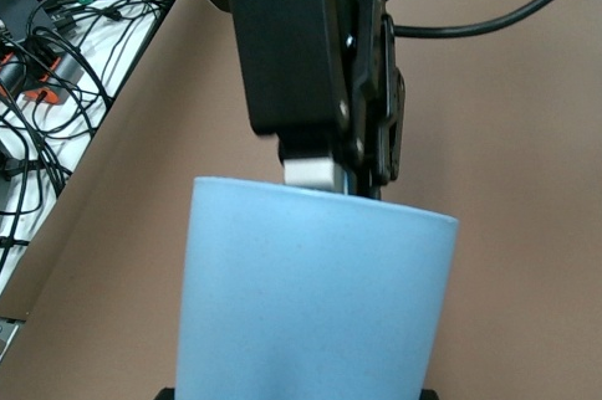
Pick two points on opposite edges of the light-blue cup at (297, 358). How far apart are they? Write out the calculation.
Actual size ≈ 9.3 cm
Endpoints: (179, 344), (425, 374)
Size in pixels = √((425 − 179)² + (374 − 344)²) = 248 px
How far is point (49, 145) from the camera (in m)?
0.664
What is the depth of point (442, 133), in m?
0.712
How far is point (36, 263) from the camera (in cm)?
56.1
